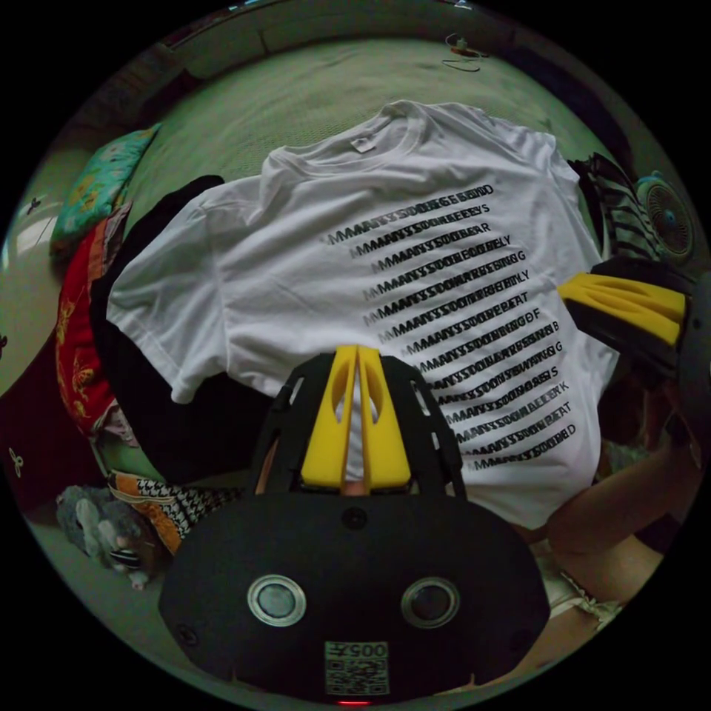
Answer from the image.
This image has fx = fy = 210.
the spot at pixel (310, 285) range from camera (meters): 0.24
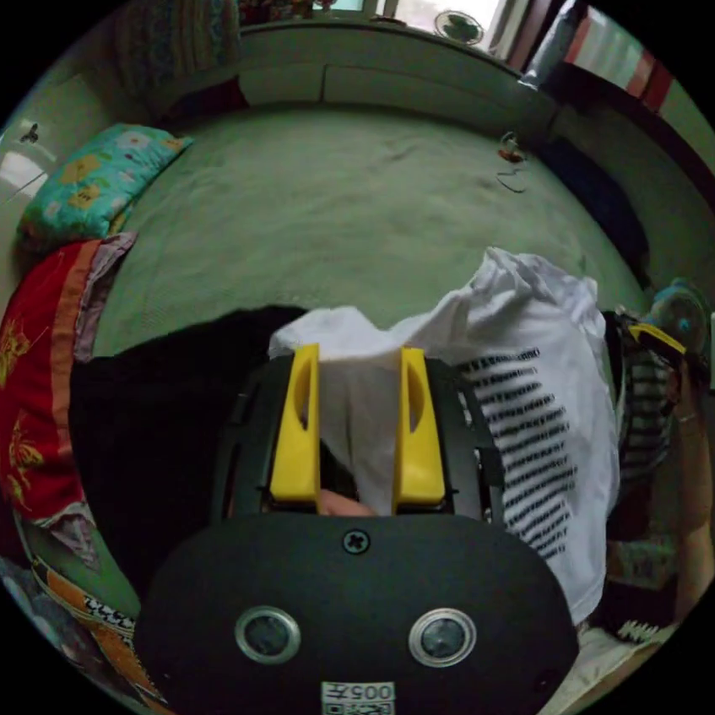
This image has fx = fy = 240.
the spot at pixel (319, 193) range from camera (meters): 0.42
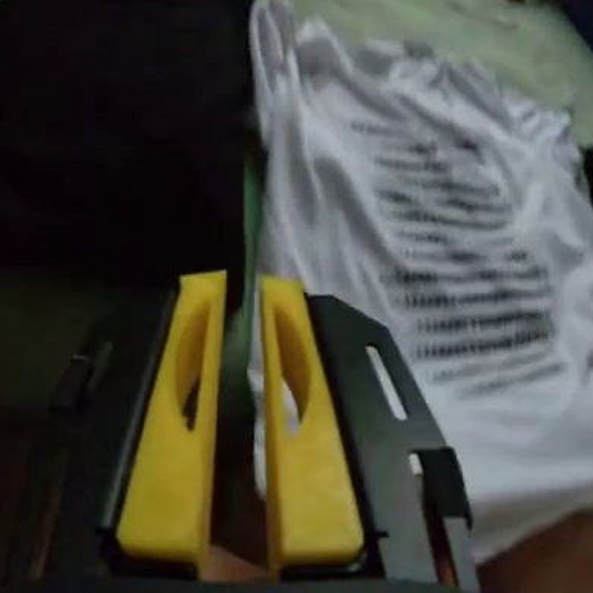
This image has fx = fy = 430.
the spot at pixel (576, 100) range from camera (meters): 0.91
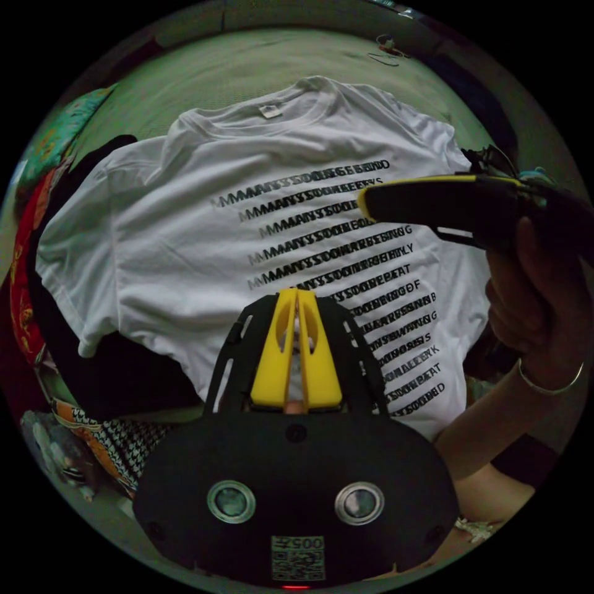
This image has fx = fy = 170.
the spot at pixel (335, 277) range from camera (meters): 0.22
